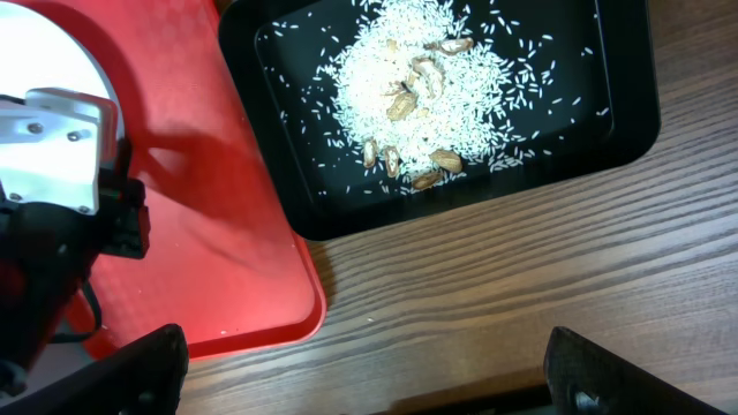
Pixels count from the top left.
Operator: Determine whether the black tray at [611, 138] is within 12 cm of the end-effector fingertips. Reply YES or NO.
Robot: NO
